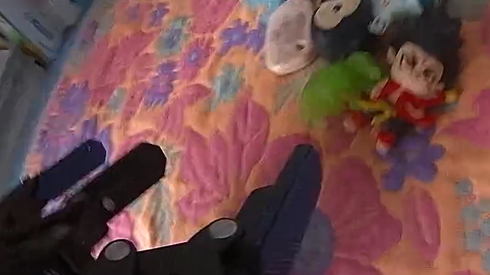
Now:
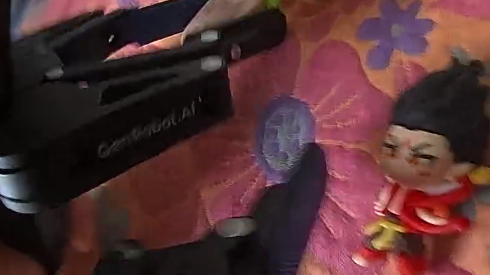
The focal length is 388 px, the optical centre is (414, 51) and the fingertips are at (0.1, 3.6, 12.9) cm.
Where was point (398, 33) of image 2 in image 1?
[411, 158]
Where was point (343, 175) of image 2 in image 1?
out of view
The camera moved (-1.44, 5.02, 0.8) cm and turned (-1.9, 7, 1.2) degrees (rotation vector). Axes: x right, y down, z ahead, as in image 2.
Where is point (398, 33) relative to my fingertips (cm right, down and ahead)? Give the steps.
In image 1: (411, 158)
Lens distortion: small
With the camera's turn undone = (411, 158) rotated by (1.9, -7, -1.2) degrees = (366, 146)
Shift in y = 146 - 33 = 113 px
Pixels from centre = 146 - 51 = 95 px
Depth = (focal length · move down - pixels from centre · move ahead) / shift = (388 · 5.02 - 95 · 0.8) / 113 = (1947.76 - 76) / 113 = 1871.76 / 113 = 16.6 cm
Right of the camera = (x - centre x) · depth / focal length = (398 - 414) · 16.6 / 388 = -0.7 cm
Down from the camera = (y - centre y) · depth / focal length = (33 - 51) · 16.6 / 388 = -0.8 cm
Offset = (right, down, depth) - fingertips = (-0.7, -0.8, 16.6) - (0.1, 3.6, 12.9) = (-0.8, -4.4, 3.7) cm
Would the fingertips close on that exact spot? no
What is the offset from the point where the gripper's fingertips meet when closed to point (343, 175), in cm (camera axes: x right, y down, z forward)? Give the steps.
In image 1: out of view, so can't triangulate
Depth ≈ 13.2 cm
Right of the camera ≈ -2.5 cm
Down from the camera ≈ 4.4 cm
Offset = (right, down, depth) - fingertips = (-2.5, 4.4, 13.2) - (0.1, 3.6, 12.9) = (-2.6, 0.8, 0.3) cm
Would the fingertips close on that exact spot? maybe
